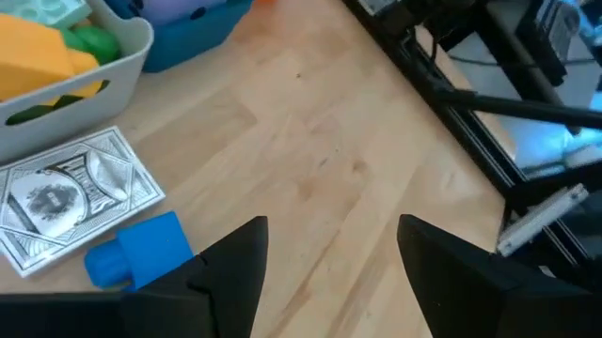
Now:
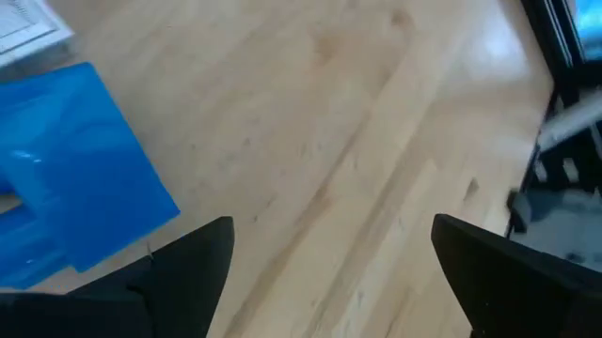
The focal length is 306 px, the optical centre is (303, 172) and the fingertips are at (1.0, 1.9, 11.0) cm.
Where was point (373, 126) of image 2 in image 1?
[342, 240]
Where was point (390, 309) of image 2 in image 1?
out of view
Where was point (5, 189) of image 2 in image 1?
[127, 275]
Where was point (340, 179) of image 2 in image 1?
[317, 278]
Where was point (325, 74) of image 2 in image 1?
[307, 205]
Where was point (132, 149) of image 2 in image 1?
[187, 252]
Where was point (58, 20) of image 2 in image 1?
[161, 190]
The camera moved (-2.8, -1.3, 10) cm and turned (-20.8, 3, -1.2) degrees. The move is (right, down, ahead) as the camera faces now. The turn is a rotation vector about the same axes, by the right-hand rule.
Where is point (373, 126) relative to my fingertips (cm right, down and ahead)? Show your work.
In image 1: (342, 240)
Lens distortion: small
Corrected for the turn = (342, 240) rotated by (20.8, -3, 1.2) degrees = (325, 128)
Parallax in x = 325 - 373 = -48 px
Pixels from centre = 325 - 303 = 22 px
Depth = (focal length × move right - pixels from centre × move ahead) / parallax = (306 × (-2.8) - 22 × 10) / (-48) = (-856.8 - 220) / (-48) = -1076.8 / (-48) = 22.4 cm
Right of the camera = (x - centre x) × depth / focal length = (373 - 303) × 22.4 / 306 = 5.1 cm
Down from the camera = (y - centre y) × depth / focal length = (126 - 172) × 22.4 / 306 = -3.4 cm
Offset = (right, down, depth) - fingertips = (5.1, -3.4, 22.4) - (1.0, 1.9, 11.0) = (4.1, -5.3, 11.4) cm
Is that point where the fingertips would close? no
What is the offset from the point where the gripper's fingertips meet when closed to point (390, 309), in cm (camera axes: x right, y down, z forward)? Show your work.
In image 1: out of view, so can't triangulate
Estimated depth ≈ 23.0 cm
Right of the camera = (x - centre x) × depth / focal length = (390 - 303) × 23.0 / 306 = 6.5 cm
Down from the camera = (y - centre y) × depth / focal length = (309 - 172) × 23.0 / 306 = 10.3 cm
Offset = (right, down, depth) - fingertips = (6.5, 10.3, 23.0) - (1.0, 1.9, 11.0) = (5.5, 8.4, 12.0) cm
Is that point where the fingertips would close? no
